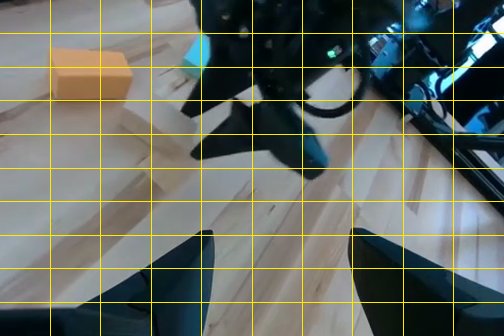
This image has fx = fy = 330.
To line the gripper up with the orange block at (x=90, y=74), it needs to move 0.143 metres to the left.
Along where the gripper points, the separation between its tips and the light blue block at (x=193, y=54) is 0.303 metres.
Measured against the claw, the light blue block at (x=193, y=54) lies left.
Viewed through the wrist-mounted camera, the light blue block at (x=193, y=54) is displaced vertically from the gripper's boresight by 0.069 metres up.
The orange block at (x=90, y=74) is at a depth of 0.270 metres.
